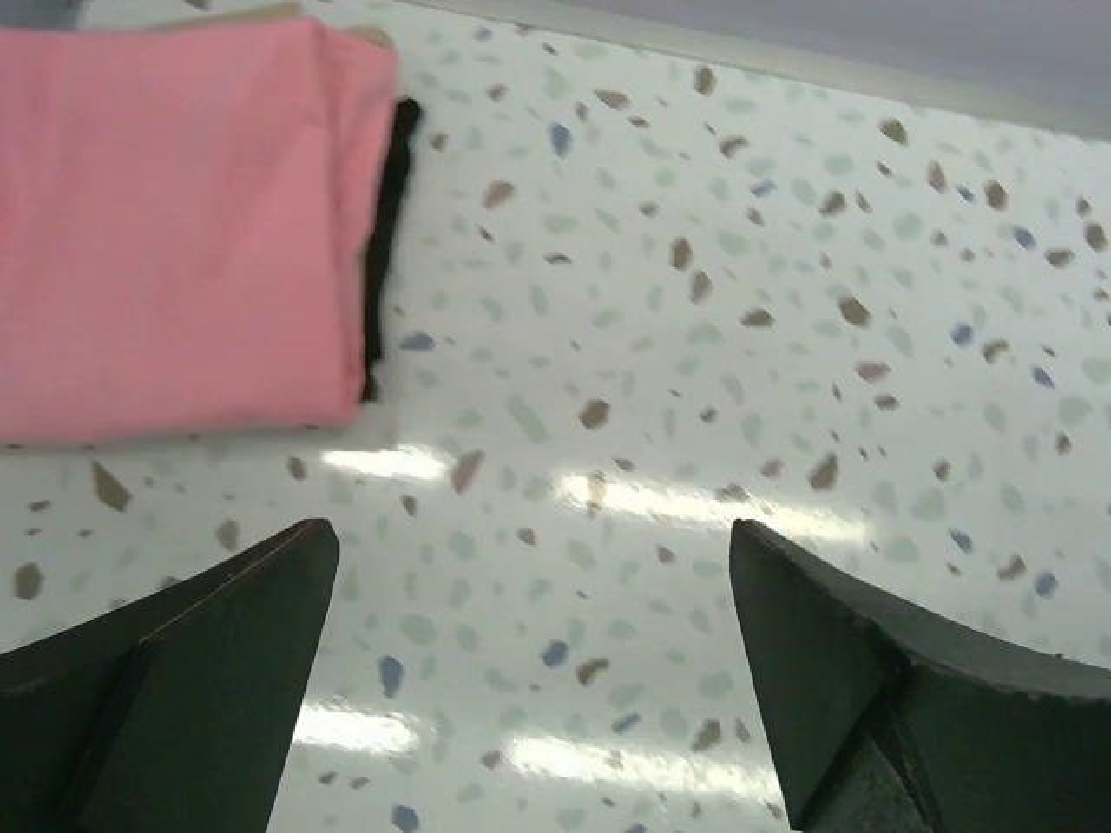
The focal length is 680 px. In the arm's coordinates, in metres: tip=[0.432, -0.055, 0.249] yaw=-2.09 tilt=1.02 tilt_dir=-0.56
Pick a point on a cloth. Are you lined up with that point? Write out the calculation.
Cloth: at (186, 172)
Going straight down, the gripper lands at: (518, 539)
Offset right in the image ≈ -0.163 m
Offset up in the image ≈ 0.172 m
Image right, in the arm's axes = (cos(yaw), sin(yaw)) = (cos(-2.09), sin(-2.09)) = (-0.496, -0.868)
Image up, in the arm's axes = (-sin(yaw), cos(yaw)) = (0.868, -0.496)
Move = offset right * image right + offset up * image up = -0.163 * (-0.496, -0.868) + 0.172 * (0.868, -0.496) = (0.230, 0.056) m
Target = tip + move = (0.432, -0.055) + (0.230, 0.056) = (0.662, 0.001) m
Length of the move = sqrt(0.230^2 + 0.056^2) = 0.237 m
Lined up (within 0.02 m)? 0.237 >= 0.02, so no
